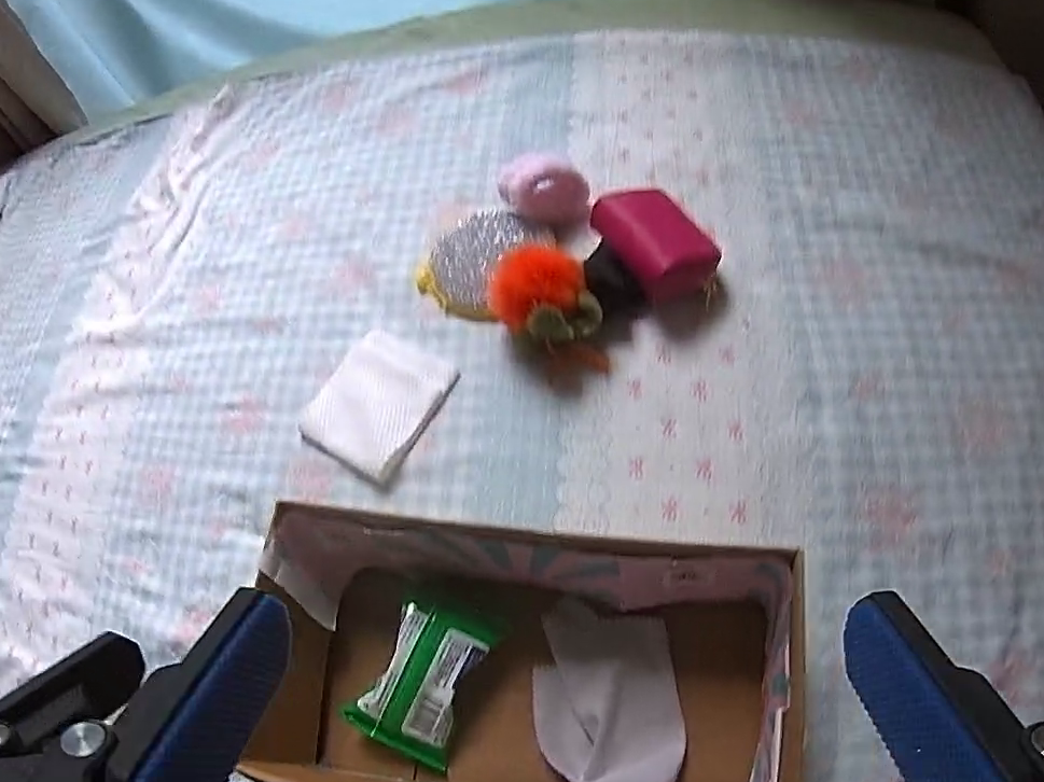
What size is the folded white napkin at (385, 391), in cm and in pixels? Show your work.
True size: about 11.6 cm
Edges: (335, 460), (419, 345)
Size in the image = sqrt((419 - 335)^2 + (460 - 345)^2) = 142 px
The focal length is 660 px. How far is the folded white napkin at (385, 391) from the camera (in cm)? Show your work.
Depth = focal length * true size / size in the image = 660 * 11.6 / 142 = 53.9 cm
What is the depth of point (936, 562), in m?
0.394
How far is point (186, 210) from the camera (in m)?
0.669
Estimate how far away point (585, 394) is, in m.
0.496
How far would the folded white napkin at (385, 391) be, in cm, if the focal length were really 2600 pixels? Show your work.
Depth = focal length * true size / size in the image = 2600 * 11.6 / 142 = 212.4 cm
